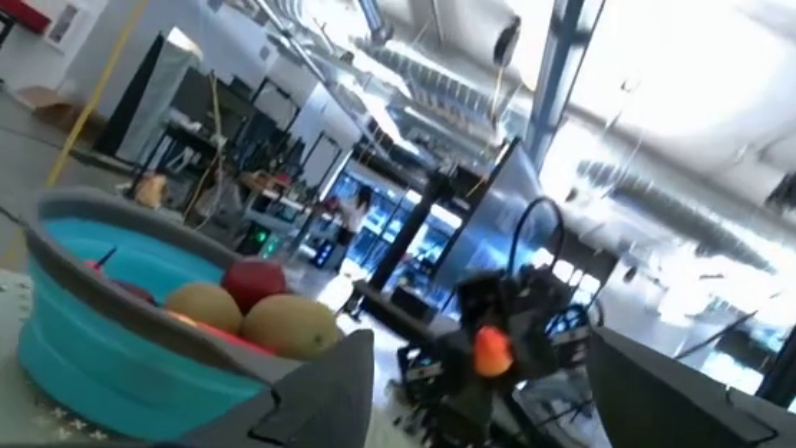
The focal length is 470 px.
(1) What movement along the gripper's own three axes takes its tips to the blue bowl at (139, 372)? No need to be exact.
Solution: About 144 mm to the left, 62 mm down and 81 mm forward.
(2) Along the tool's pointing axis, how far past the tip is the fruit at (254, 277)? No need to be exact.
Solution: The fruit at (254, 277): 215 mm.
(3) right shift needed to reach the fruit at (254, 277)?
Solution: nope
